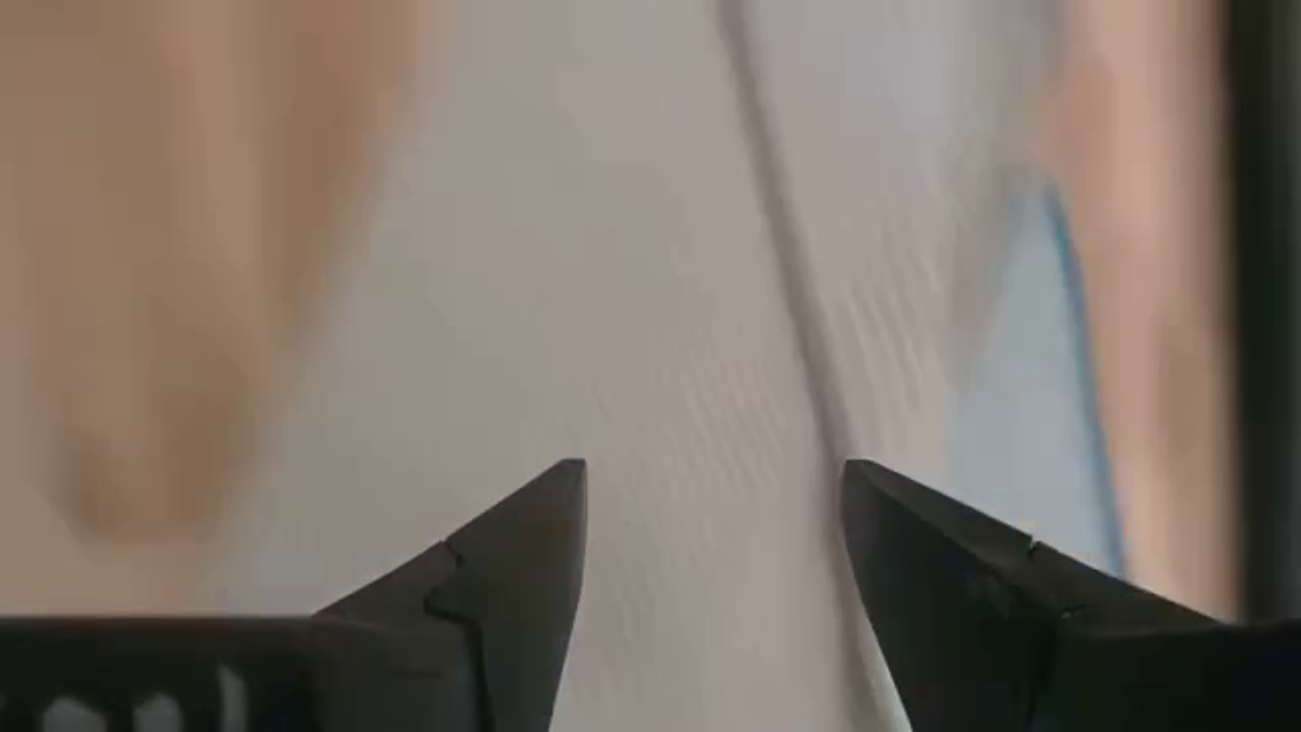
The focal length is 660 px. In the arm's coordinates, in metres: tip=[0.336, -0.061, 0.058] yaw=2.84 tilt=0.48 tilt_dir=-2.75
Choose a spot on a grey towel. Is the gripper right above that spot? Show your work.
Grey towel: at (608, 306)
Spot straight below the gripper: (594, 425)
Gap right in the image ≈ 0.004 m
Gap up in the image ≈ 0.032 m
Image right, in the arm's axes = (cos(yaw), sin(yaw)) = (cos(2.84), sin(2.84)) = (-0.955, 0.297)
Image up, in the arm's axes = (-sin(yaw), cos(yaw)) = (-0.297, -0.955)
Move = gap right * image right + gap up * image up = 0.004 * (-0.955, 0.297) + 0.032 * (-0.297, -0.955) = (-0.013, -0.029) m
Goal = tip + move = (0.336, -0.061) + (-0.013, -0.029) = (0.323, -0.090) m
Length of the move = sqrt((-0.013)^2 + (-0.029)^2) = 0.032 m
Lined up (within 0.02 m)? 0.032 >= 0.02, so no
